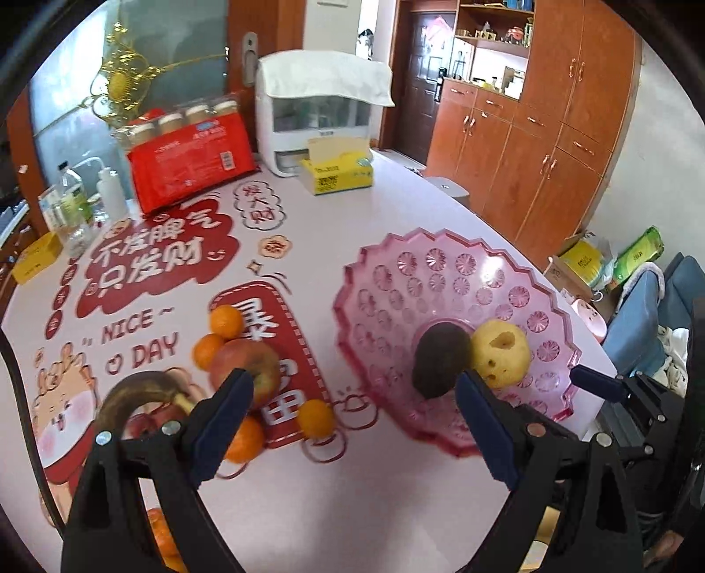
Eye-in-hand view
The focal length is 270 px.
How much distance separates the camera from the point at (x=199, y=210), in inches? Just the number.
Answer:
18.1
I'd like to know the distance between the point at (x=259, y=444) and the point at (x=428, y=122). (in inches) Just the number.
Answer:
124.2
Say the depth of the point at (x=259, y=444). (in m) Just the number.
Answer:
0.192
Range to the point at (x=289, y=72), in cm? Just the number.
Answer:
37.6
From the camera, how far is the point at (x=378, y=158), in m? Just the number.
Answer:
0.695
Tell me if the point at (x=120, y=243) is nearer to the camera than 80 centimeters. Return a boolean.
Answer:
True
